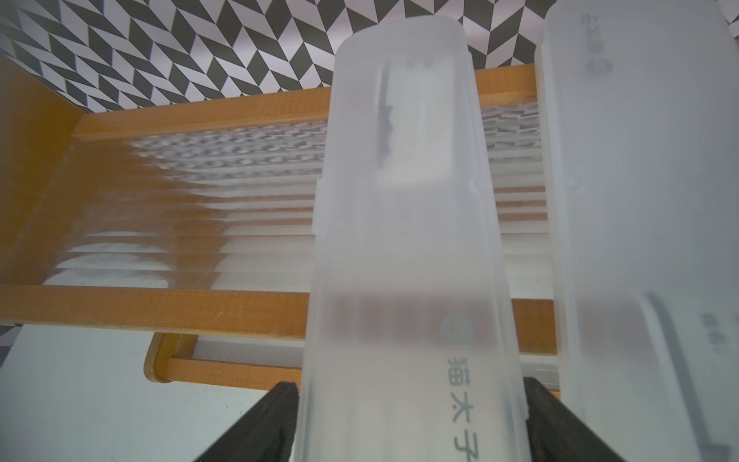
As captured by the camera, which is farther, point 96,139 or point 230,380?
point 230,380

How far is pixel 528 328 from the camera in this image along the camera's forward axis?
102mm

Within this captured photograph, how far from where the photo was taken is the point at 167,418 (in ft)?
0.862

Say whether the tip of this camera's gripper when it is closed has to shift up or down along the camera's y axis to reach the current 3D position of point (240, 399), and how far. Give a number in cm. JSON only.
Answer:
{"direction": "down", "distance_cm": 9.9}

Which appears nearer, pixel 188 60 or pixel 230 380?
pixel 230 380

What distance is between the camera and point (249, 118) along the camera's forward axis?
0.540 feet

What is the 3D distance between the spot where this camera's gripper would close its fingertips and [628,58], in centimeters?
16.8

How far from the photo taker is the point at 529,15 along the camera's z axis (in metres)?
0.215

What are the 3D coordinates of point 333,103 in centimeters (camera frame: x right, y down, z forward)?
(-2.5, -6.7, 13.8)

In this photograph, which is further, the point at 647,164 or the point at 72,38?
the point at 72,38

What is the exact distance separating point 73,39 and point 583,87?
1.466ft

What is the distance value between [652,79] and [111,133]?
0.316 meters

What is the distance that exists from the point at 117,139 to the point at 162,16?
5.52 inches

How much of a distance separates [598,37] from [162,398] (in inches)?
17.24

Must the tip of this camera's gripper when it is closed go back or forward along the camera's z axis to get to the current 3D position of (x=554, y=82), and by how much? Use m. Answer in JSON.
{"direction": "forward", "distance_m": 0.026}

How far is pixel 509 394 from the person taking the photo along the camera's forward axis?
0.255 ft

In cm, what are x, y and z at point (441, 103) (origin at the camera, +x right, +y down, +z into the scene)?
(3.0, -6.1, 12.6)

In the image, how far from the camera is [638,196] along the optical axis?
0.097 m

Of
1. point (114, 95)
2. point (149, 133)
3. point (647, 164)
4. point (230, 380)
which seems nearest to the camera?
point (647, 164)

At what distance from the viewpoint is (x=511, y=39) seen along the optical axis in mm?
231

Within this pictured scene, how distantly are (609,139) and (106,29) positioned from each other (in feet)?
1.387

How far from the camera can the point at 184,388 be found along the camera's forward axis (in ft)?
0.883

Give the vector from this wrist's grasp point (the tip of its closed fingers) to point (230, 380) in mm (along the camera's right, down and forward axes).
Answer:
(-145, 74, 147)

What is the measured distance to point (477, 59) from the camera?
250mm

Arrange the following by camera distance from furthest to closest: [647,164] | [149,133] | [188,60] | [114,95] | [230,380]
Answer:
[114,95]
[188,60]
[230,380]
[149,133]
[647,164]

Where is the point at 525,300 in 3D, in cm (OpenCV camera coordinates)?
(6.1, 2.4, 10.7)

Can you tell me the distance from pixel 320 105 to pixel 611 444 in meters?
0.189
